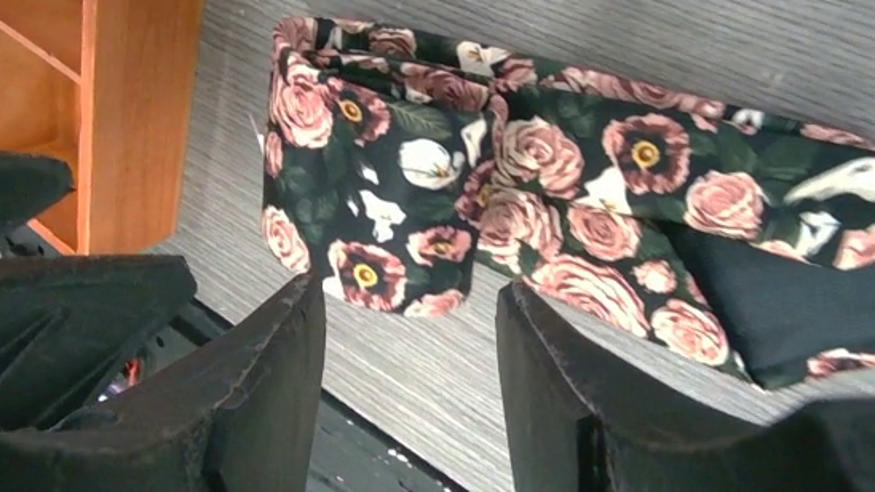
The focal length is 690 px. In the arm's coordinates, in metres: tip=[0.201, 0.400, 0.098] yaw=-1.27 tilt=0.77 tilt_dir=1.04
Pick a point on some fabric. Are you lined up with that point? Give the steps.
Fabric: at (711, 219)
Spot straight below the gripper: (550, 203)
Gap right in the image: about 0.047 m
Gap up in the image: about 0.005 m, after correcting for the viewing angle (in raw pixels, the point is below the landing spot)
Image right, in the arm's axes = (cos(yaw), sin(yaw)) = (cos(-1.27), sin(-1.27)) = (0.296, -0.955)
Image up, in the arm's axes = (-sin(yaw), cos(yaw)) = (0.955, 0.296)
Move = gap right * image right + gap up * image up = 0.047 * (0.296, -0.955) + 0.005 * (0.955, 0.296) = (0.019, -0.043) m
New position = tip + move = (0.201, 0.400) + (0.019, -0.043) = (0.220, 0.357) m
Length of the move = sqrt(0.019^2 + (-0.043)^2) = 0.047 m
Lined up (within 0.02 m)? 0.047 >= 0.02, so no
